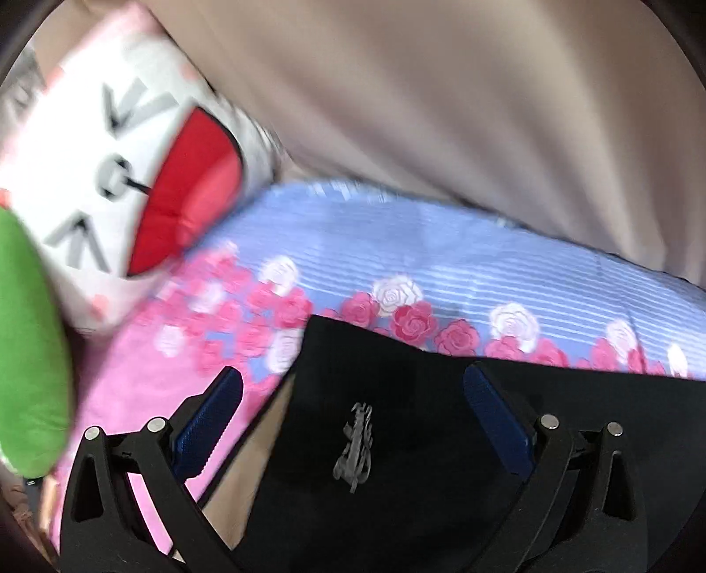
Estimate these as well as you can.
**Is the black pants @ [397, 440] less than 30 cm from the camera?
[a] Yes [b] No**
a

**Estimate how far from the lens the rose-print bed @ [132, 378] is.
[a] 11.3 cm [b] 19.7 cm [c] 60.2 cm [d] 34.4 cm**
b

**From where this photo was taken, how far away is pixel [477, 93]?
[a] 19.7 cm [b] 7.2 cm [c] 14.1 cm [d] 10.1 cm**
c

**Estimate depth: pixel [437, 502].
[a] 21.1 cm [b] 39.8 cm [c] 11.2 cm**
c

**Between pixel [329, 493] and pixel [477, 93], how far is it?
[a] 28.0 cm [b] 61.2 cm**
a

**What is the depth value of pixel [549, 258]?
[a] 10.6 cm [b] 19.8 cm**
b

